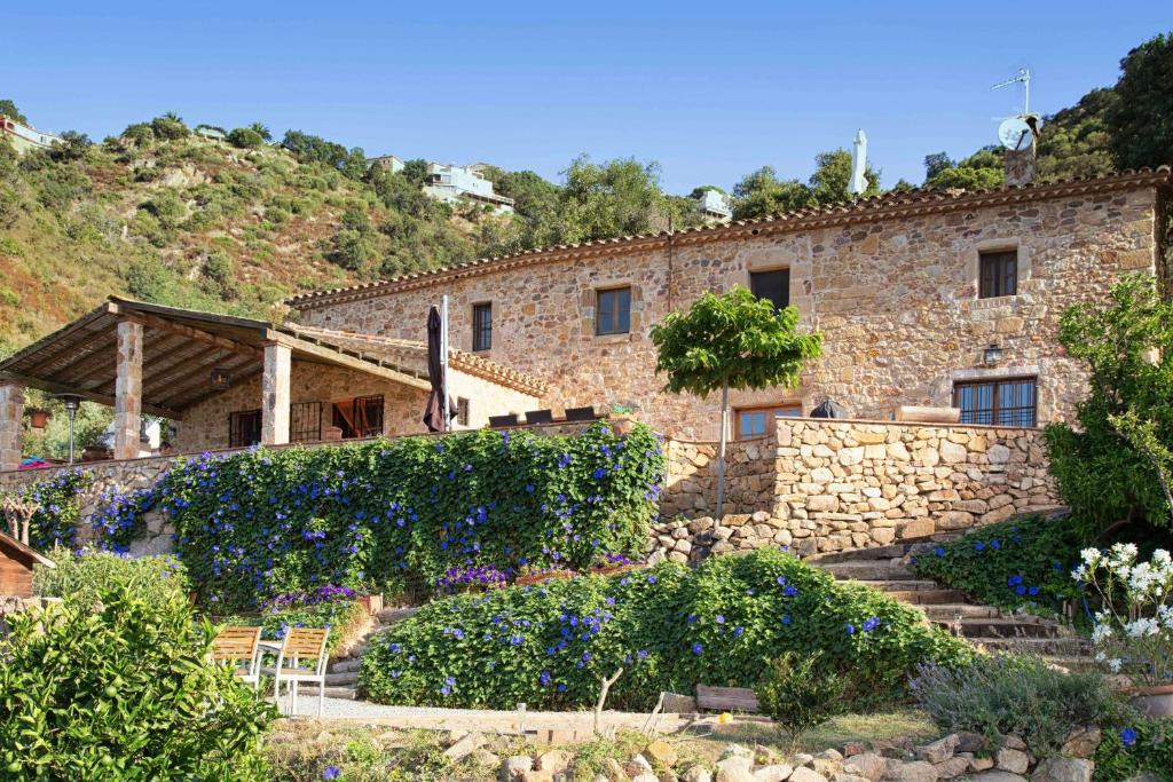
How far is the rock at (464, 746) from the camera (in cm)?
875.8
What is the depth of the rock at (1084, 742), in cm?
869.5
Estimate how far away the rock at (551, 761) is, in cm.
839.1
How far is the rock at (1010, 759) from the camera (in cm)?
848.4
